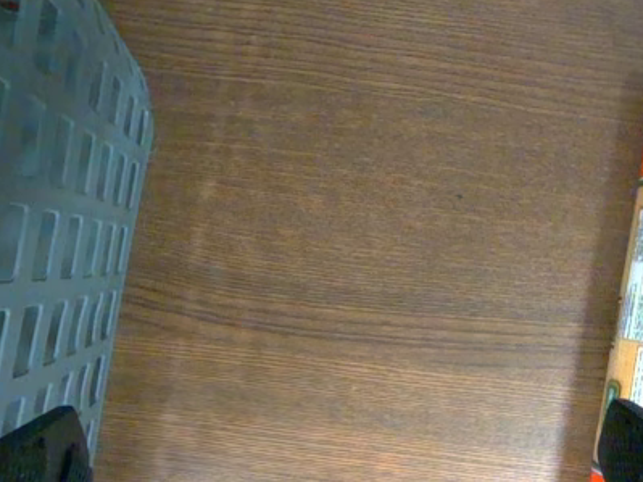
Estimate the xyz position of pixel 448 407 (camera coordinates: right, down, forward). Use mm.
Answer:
(83, 107, 333)

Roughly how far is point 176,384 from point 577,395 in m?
0.261

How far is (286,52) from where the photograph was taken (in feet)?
1.167

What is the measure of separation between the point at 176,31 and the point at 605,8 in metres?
0.292

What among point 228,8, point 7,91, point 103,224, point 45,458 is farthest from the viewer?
point 228,8

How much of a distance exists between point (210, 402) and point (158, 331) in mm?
57

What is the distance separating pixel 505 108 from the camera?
34.5cm

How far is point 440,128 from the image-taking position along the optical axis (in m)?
0.346

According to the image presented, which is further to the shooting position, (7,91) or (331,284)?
(331,284)

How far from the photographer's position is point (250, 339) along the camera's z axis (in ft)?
1.125

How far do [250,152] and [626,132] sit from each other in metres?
0.251

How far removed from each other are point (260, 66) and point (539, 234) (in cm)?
21.7

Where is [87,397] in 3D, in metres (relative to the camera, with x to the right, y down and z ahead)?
(-0.137, 0.092, 0.311)

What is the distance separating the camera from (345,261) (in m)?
0.343

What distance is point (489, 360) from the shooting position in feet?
1.096

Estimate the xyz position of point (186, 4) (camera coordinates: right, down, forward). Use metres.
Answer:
(-0.092, -0.161, 0.362)

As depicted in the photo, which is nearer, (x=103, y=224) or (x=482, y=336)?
(x=103, y=224)

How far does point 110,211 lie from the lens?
0.997 ft

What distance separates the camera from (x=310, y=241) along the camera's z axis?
1.133ft

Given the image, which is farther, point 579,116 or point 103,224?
point 579,116

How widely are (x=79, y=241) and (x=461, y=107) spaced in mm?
246

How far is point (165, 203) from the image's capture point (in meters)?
0.352

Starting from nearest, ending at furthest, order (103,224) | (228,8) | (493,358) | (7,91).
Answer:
(7,91) < (103,224) < (493,358) < (228,8)
